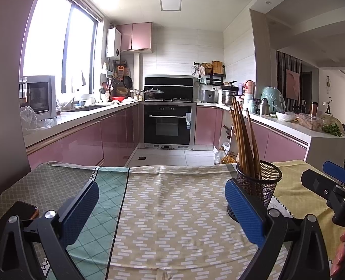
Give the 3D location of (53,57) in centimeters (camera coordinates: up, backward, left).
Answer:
(84.6, -107.3, 120.2)

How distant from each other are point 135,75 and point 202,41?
1.450m

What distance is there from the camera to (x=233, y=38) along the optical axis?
80.75 inches

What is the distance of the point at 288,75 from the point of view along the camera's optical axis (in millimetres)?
2665

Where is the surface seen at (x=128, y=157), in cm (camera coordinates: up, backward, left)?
(-22.4, -195.1, 56.7)

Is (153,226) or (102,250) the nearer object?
(102,250)

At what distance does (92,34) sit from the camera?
1765 millimetres

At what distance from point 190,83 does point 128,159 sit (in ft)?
5.606

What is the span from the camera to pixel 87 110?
4.888ft

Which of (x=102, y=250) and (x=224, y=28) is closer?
(x=102, y=250)

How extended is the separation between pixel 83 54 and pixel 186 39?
73.72 inches

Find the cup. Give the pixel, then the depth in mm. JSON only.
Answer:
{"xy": [262, 187], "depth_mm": 208}

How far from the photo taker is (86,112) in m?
0.972

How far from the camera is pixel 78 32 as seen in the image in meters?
1.402

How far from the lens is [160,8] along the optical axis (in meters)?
1.727

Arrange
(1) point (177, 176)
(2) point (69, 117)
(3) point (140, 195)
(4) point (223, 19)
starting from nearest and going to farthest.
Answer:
1. (3) point (140, 195)
2. (1) point (177, 176)
3. (2) point (69, 117)
4. (4) point (223, 19)

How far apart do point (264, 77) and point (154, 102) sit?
163.9cm

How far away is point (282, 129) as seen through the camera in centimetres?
81.2
